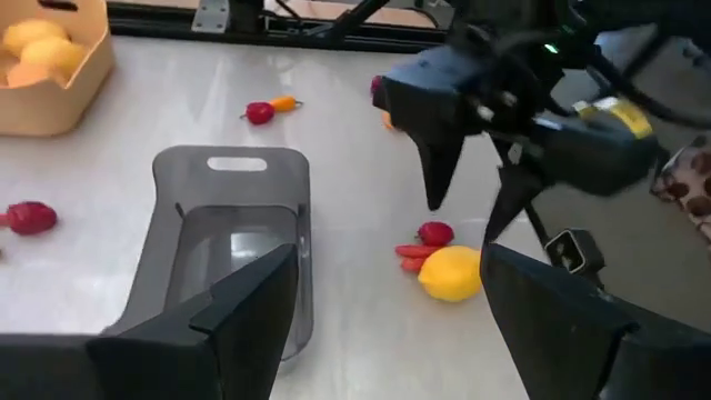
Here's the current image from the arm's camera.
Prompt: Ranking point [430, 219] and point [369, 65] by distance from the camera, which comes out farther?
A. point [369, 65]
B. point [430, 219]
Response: A

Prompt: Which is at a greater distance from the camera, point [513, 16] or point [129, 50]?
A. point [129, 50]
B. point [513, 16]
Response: A

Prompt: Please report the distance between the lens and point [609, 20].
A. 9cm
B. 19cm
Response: B

